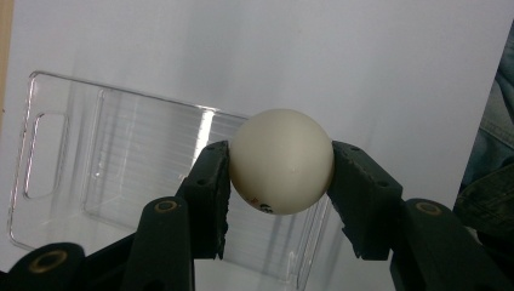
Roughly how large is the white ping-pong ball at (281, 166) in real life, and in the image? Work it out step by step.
Real size ≈ 3.4 cm
Endpoints: (281, 109), (281, 214)
Size in the image = 214 - 109 = 105 px
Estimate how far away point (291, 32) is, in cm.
25.2
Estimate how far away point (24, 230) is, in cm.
33.3
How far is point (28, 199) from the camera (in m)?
0.326
